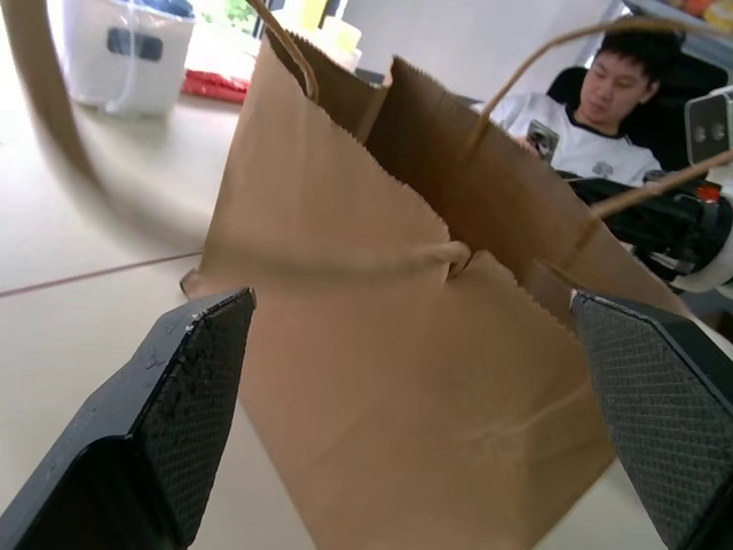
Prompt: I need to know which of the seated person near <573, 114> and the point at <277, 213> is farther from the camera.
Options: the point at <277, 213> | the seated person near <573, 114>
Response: the seated person near <573, 114>

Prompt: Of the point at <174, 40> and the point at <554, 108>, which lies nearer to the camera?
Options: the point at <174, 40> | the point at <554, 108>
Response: the point at <174, 40>

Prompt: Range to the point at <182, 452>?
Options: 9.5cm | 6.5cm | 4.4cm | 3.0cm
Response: 6.5cm

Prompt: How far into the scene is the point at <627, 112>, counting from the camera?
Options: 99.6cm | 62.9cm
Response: 99.6cm

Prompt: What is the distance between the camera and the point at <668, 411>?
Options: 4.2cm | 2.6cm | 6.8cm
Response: 6.8cm

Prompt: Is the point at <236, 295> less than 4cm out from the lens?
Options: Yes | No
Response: No

